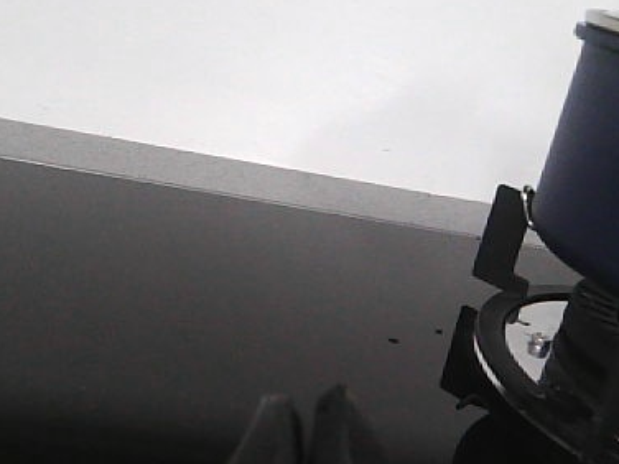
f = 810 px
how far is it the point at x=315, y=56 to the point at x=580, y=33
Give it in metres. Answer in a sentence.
In the real scene, the point at x=315, y=56 and the point at x=580, y=33 are separated by 0.266m, point to point.
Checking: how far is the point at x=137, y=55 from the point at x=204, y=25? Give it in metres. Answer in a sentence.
The vector from the point at x=137, y=55 to the point at x=204, y=25 has a length of 0.050m.
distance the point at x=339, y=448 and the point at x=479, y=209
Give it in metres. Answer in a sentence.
The estimated distance from the point at x=479, y=209 to the point at x=339, y=448 is 0.488m.
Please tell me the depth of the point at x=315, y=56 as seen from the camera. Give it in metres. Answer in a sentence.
The point at x=315, y=56 appears at a camera distance of 0.552m.
